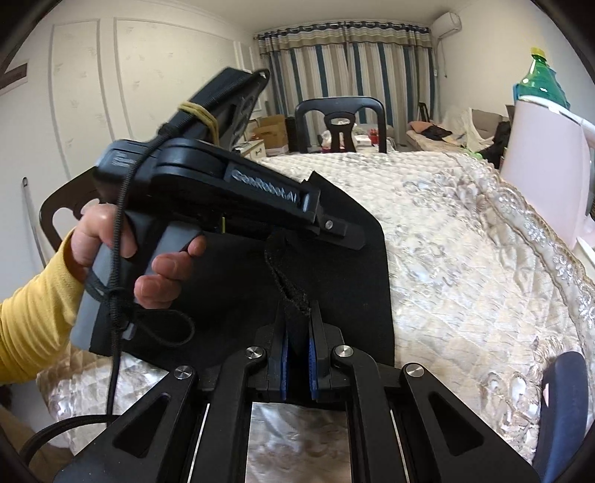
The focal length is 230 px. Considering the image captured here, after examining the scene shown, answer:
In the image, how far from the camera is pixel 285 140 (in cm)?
331.3

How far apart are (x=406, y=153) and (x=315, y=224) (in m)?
0.506

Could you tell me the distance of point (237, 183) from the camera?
0.297ft

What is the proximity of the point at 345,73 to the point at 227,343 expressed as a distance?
4.371 meters

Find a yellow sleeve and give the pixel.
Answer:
(33,308)

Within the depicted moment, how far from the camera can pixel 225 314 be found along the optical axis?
187 mm

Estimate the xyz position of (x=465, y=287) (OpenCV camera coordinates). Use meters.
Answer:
(0.166, 0.037, 0.177)

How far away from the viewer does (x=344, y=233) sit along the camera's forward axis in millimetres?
164

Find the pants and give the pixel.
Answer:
(356, 282)

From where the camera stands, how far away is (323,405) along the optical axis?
0.119m

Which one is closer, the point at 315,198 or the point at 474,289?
the point at 315,198

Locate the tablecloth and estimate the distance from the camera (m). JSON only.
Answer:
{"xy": [464, 268], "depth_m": 0.196}

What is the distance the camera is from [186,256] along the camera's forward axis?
122mm

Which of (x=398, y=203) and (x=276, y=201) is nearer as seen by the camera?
(x=276, y=201)

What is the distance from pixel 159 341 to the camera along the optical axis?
0.168m

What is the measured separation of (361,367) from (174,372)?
0.066m

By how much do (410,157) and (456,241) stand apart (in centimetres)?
32.3

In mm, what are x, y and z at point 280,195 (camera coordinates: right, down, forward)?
(-6, -24, 100)

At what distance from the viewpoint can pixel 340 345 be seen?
8.4cm

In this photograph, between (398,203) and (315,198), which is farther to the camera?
(398,203)
